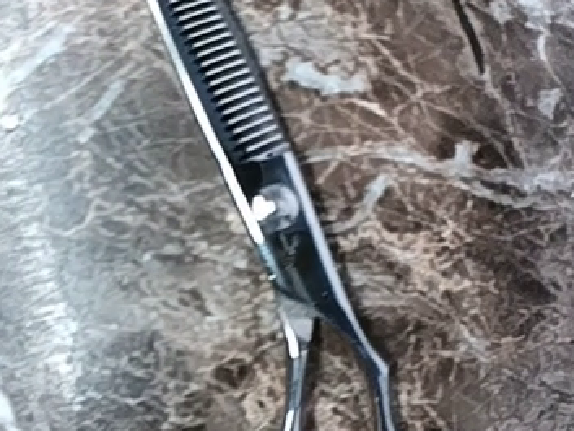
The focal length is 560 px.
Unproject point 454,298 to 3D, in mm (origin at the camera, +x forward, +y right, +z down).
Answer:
(107, 34, 16)

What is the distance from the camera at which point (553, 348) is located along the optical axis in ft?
0.359

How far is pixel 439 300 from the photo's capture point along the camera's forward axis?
107 millimetres

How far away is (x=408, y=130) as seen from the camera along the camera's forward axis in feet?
0.342

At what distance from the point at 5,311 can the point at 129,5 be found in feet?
0.217

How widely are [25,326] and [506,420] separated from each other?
4.11 inches

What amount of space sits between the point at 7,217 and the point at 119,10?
46mm

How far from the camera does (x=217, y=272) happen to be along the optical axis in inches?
4.10

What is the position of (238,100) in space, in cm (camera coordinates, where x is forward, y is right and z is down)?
(10.1, -0.9, -2.1)

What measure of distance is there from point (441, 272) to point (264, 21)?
0.058 metres

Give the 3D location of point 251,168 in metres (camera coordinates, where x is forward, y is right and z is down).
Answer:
(0.102, -0.006, -0.009)

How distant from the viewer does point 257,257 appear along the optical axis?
10.4 cm

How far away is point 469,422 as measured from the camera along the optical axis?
0.109m

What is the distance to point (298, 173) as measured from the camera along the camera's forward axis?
10.2 centimetres

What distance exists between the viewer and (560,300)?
109mm

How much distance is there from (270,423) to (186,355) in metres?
0.022

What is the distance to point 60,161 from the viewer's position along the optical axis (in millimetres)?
101
